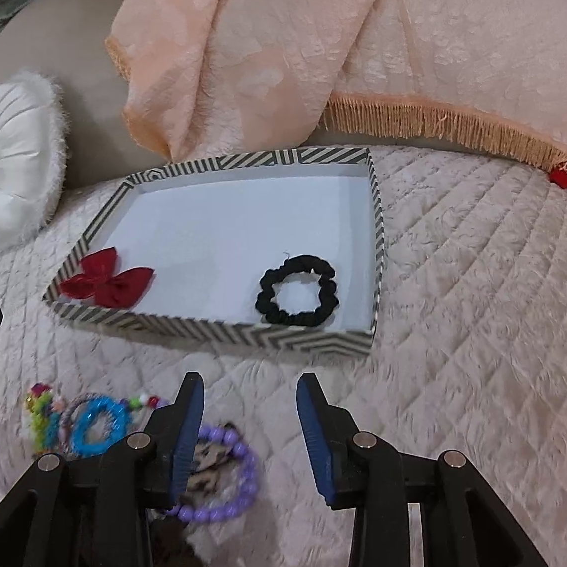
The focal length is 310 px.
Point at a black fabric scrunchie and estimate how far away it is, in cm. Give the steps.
Location: (299, 264)
Opposite edges: (261, 287), (335, 292)
Apparent size = sqrt((335 - 261)^2 + (292 - 287)^2) = 74 px
Actual size: about 5.7 cm
Depth = focal length * actual size / apparent size = 310 * 5.7 / 74 = 23.9 cm
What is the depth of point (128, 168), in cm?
54.5
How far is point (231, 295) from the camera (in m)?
0.260
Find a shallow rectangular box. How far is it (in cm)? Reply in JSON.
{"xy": [211, 223], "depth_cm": 32.6}
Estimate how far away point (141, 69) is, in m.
0.326
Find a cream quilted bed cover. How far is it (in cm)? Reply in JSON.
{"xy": [506, 352], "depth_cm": 16.2}
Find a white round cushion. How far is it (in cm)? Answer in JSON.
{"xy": [14, 140], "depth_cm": 37.4}
